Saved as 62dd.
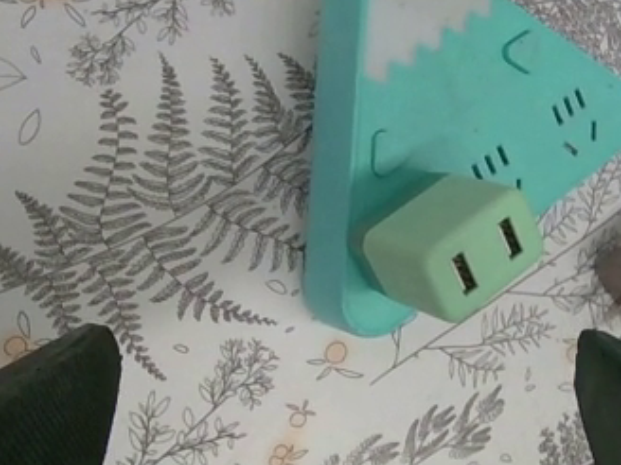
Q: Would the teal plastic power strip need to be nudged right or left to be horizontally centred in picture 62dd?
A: left
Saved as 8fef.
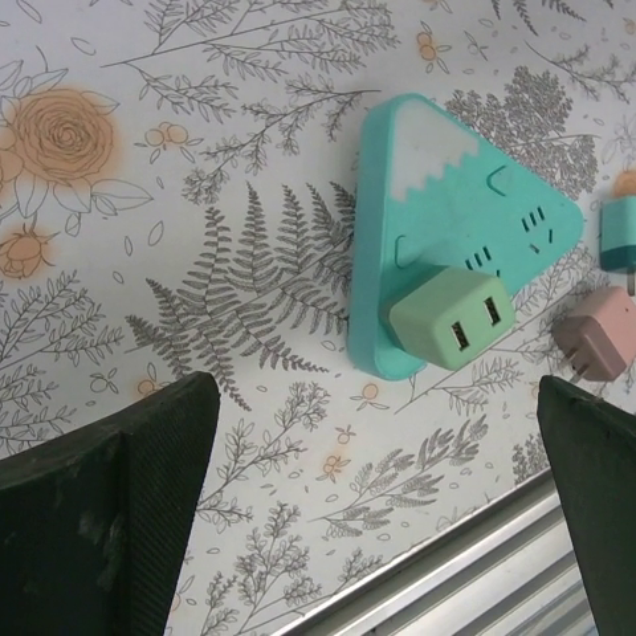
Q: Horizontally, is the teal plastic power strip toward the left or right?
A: right
